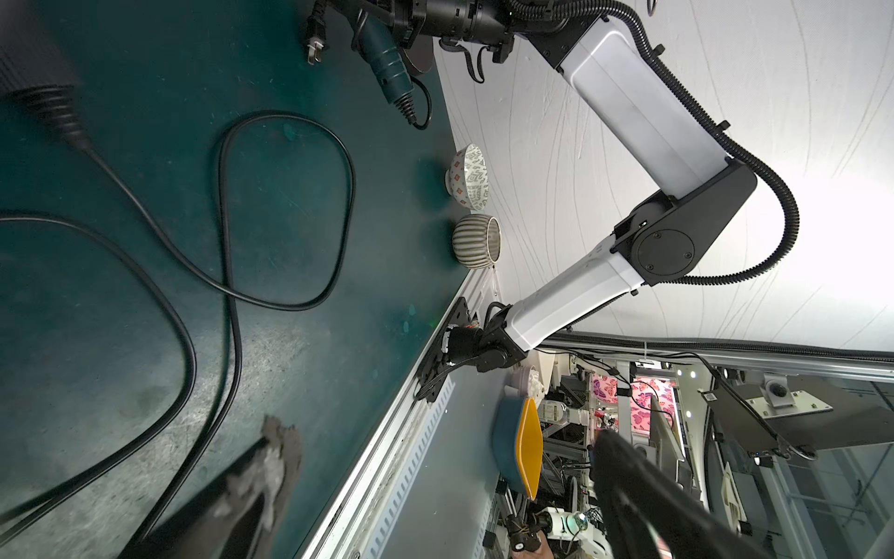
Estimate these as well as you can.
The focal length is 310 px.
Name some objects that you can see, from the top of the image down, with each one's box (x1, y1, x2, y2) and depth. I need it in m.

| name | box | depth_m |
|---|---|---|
| white patterned bowl | [445, 144, 489, 211] | 0.550 |
| striped ceramic cup | [452, 214, 501, 269] | 0.579 |
| yellow and blue bin | [491, 395, 543, 499] | 0.739 |

